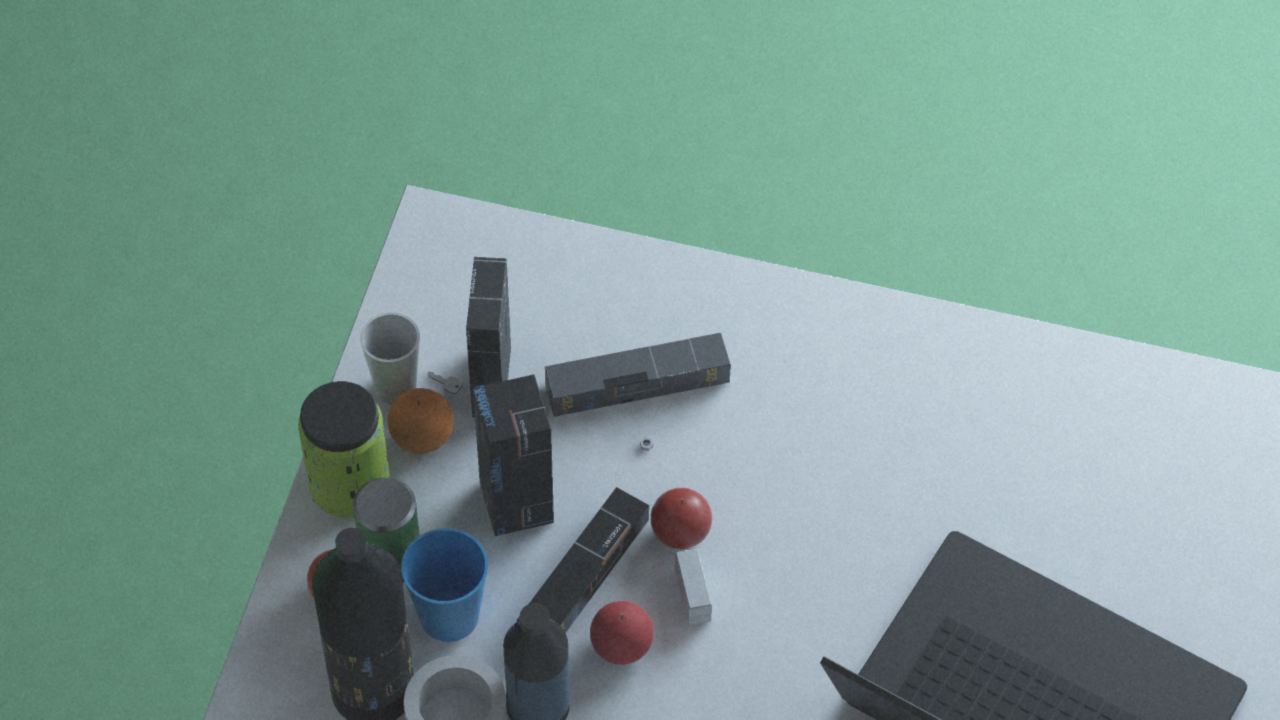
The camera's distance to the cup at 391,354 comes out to 3.1 meters.
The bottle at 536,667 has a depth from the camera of 2.8 meters.
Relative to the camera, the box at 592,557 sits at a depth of 3.0 meters.
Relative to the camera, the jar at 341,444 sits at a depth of 2.9 meters.
